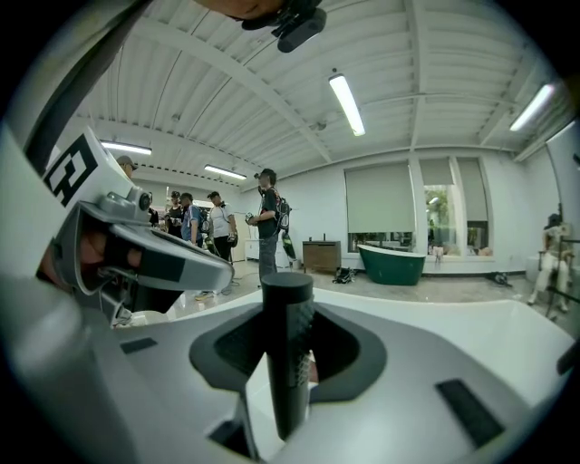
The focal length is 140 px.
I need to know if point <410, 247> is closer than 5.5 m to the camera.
Yes

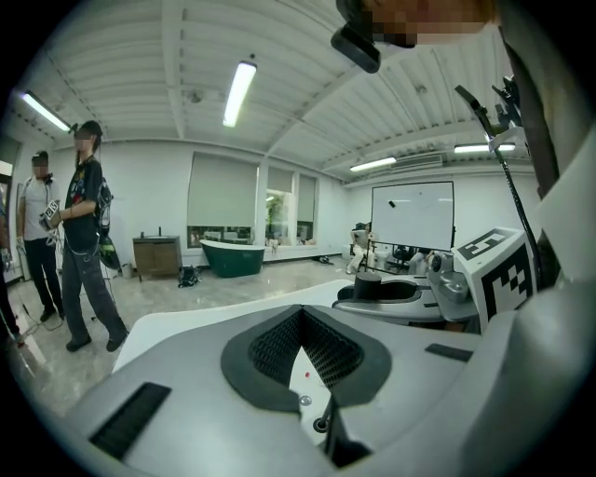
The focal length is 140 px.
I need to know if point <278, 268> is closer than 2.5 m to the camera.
No

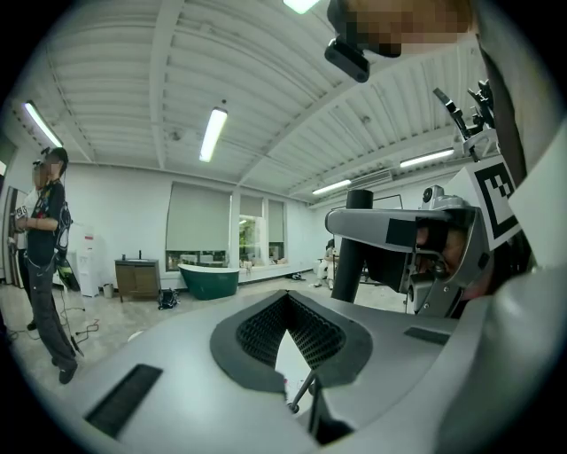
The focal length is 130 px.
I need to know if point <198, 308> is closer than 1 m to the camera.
No

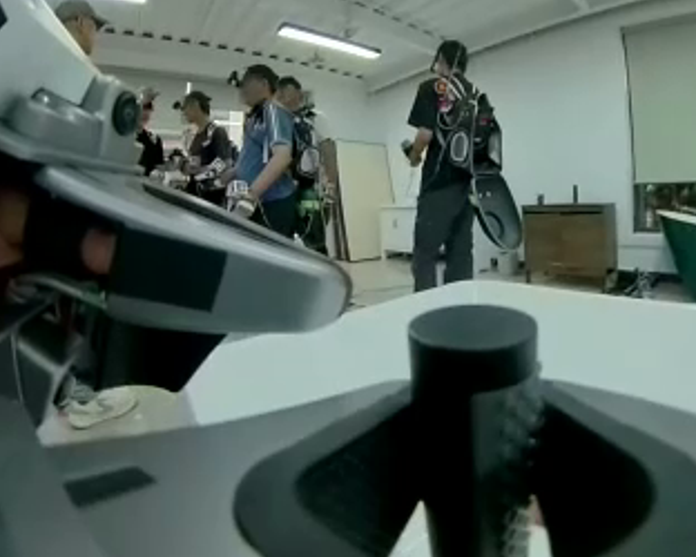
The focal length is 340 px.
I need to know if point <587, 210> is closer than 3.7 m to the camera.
Yes

